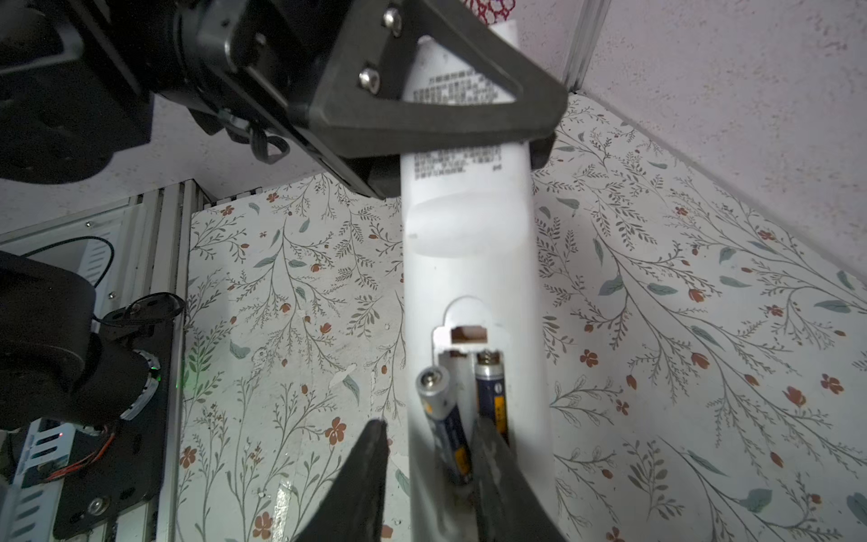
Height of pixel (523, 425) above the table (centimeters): 19.6
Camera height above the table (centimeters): 29.9
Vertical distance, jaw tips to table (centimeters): 19.4
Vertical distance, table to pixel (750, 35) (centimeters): 13.4
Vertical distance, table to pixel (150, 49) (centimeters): 25.0
